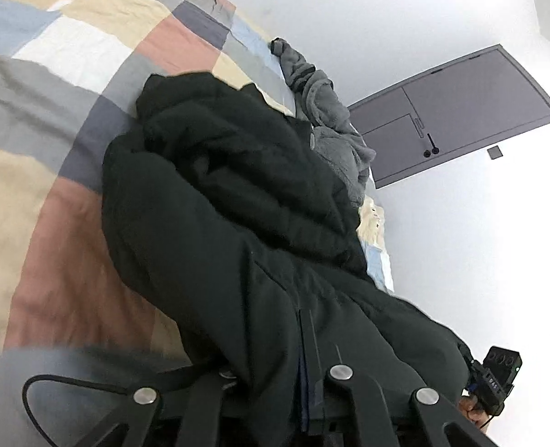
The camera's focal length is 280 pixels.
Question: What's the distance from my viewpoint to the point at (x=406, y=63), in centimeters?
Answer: 181.4 cm

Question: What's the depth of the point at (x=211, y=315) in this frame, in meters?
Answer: 0.091 m

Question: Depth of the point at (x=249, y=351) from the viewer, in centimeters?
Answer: 8.4 cm

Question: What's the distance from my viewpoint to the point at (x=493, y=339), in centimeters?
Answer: 100.3 cm

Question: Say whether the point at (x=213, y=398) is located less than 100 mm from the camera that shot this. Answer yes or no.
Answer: yes

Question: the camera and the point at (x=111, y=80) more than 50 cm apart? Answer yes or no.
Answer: no

